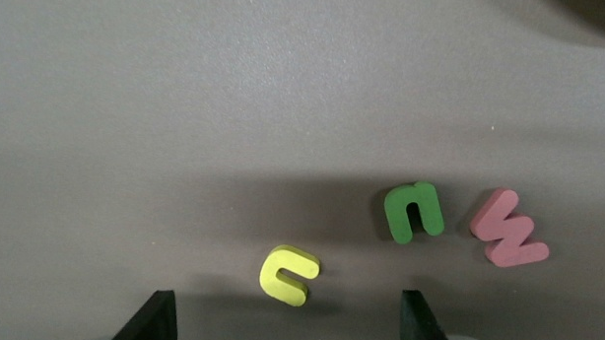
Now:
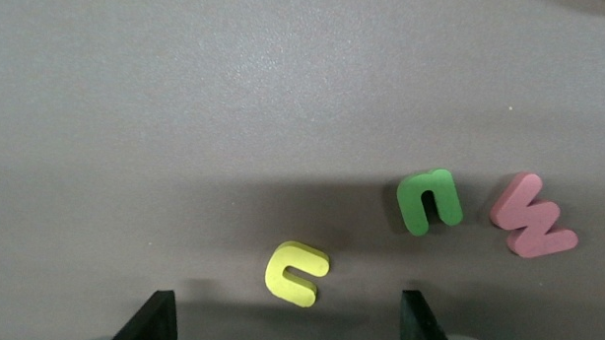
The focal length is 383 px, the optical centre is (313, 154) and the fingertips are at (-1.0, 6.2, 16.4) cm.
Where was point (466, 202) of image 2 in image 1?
[448, 214]
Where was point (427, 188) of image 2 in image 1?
[412, 200]
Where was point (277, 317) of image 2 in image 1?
[270, 314]
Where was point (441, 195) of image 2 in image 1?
[425, 207]
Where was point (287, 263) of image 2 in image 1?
[280, 265]
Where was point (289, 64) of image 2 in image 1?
[287, 80]
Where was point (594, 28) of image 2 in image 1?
[573, 55]
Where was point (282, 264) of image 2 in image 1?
[275, 266]
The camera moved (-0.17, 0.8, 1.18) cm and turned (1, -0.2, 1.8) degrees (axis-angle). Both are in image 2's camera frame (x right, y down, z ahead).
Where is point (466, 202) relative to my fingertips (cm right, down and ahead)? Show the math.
In image 1: (448, 214)
Lens distortion: small
With the camera's turn undone = (448, 214) rotated by (-1, 0.2, -1.8) degrees = (452, 217)
Disparity in y = 217 − 202 = 15 px
Pixels from centre = 217 − 154 = 63 px
Depth = (focal length × move down − pixels from centre × move ahead) / disparity = (383 × 0.8 − 63 × 1.18) / 15 = (306.4 − 74.34) / 15 = 232.06 / 15 = 15.5 cm
Right of the camera = (x − centre x) × depth / focal length = (466 − 313) × 15.5 / 383 = 6.2 cm
Down from the camera = (y − centre y) × depth / focal length = (202 − 154) × 15.5 / 383 = 1.9 cm
Offset = (right, down, depth) − fingertips = (6.2, 1.9, 15.5) − (-1.0, 6.2, 16.4) = (7.2, -4.3, -0.9) cm
Is that point where the fingertips would close? no
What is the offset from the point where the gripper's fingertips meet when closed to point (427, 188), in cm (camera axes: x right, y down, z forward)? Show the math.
In image 1: (412, 200)
Lens distortion: small
With the camera's turn undone = (412, 200) rotated by (-1, 0.2, -1.8) degrees = (415, 204)
Disparity in y = 204 − 188 = 16 px
Pixels from centre = 204 − 154 = 50 px
Depth = (focal length × move down − pixels from centre × move ahead) / disparity = (383 × 0.8 − 50 × 1.18) / 16 = (306.4 − 59) / 16 = 247.4 / 16 = 15.5 cm
Right of the camera = (x − centre x) × depth / focal length = (427 − 313) × 15.5 / 383 = 4.6 cm
Down from the camera = (y − centre y) × depth / focal length = (188 − 154) × 15.5 / 383 = 1.4 cm
Offset = (right, down, depth) − fingertips = (4.6, 1.4, 15.5) − (-1.0, 6.2, 16.4) = (5.6, -4.8, -0.9) cm
Is that point where the fingertips would close? no
